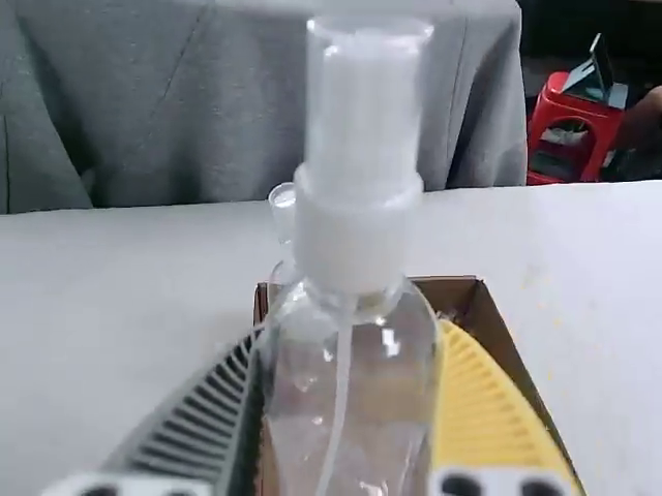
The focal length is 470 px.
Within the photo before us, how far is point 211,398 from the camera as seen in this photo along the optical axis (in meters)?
0.095

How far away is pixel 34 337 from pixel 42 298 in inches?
1.63

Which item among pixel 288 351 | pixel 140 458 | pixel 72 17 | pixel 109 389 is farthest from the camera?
pixel 72 17

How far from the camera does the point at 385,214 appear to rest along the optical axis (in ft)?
0.292

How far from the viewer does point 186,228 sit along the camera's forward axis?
0.453 meters

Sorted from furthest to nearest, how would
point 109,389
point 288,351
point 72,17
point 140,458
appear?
1. point 72,17
2. point 109,389
3. point 288,351
4. point 140,458

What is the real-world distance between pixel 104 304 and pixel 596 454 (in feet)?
1.219

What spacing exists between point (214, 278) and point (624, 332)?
0.346 m

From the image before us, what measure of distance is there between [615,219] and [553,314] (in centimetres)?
18.4

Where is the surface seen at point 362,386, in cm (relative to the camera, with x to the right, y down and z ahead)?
(0.6, 2.9, 9.8)

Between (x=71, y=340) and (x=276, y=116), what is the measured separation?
261 millimetres

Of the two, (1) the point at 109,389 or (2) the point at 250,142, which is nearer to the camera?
(1) the point at 109,389

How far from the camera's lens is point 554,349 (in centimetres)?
36.9

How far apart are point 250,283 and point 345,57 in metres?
0.337

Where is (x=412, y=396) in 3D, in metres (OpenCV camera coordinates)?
(0.017, 0.032, 0.101)

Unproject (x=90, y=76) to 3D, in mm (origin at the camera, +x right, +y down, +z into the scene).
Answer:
(-218, -155, 421)

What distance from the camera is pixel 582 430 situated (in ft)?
1.042

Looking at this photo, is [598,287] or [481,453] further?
[598,287]

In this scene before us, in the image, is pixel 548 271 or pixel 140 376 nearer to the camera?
pixel 140 376

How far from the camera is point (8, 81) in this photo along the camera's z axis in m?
0.415

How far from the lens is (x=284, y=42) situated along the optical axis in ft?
1.342

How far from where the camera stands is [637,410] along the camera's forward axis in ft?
1.086

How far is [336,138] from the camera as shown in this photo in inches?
3.29
